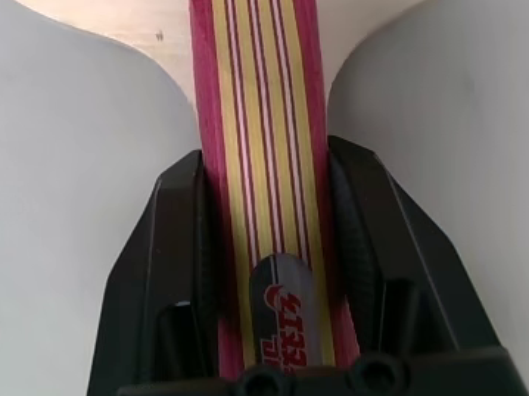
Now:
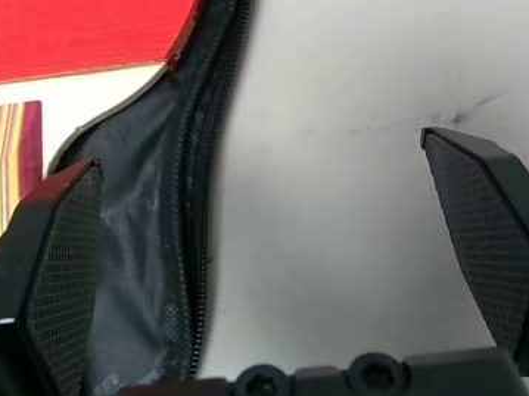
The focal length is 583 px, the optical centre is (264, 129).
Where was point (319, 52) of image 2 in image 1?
out of view
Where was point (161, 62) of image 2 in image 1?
moved
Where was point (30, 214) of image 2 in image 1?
on the gripper
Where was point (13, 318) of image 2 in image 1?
on the gripper
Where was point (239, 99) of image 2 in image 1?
out of view
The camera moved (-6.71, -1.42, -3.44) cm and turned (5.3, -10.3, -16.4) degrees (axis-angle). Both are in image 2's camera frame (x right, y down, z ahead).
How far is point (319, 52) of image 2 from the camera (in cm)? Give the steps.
In image 1: out of view, so can't triangulate
Depth by eye ≈ 21.0 cm
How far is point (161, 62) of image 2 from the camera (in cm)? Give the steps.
In image 1: it moved, so can't triangulate
Depth by eye ≈ 20.0 cm
